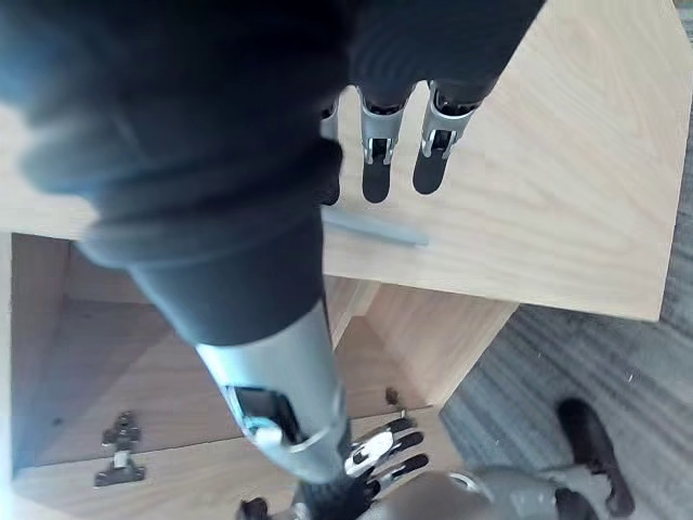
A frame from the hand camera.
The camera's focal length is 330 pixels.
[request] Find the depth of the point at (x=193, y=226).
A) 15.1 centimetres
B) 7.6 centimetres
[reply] B
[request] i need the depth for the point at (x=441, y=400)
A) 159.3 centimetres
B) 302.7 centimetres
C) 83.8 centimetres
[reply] C
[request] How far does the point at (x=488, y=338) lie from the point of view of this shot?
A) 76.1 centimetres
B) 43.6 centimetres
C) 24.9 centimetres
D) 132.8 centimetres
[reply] A
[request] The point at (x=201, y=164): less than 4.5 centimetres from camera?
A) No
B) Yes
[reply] A
